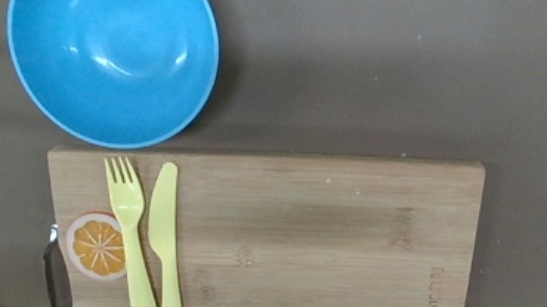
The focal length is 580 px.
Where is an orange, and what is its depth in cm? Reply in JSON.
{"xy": [95, 236], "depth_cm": 44.9}
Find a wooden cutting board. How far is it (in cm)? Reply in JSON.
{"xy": [324, 267], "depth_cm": 45.5}
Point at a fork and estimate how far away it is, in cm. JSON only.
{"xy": [127, 199], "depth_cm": 43.5}
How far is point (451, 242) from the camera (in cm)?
44.4
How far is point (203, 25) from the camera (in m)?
0.372
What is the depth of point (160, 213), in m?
0.441
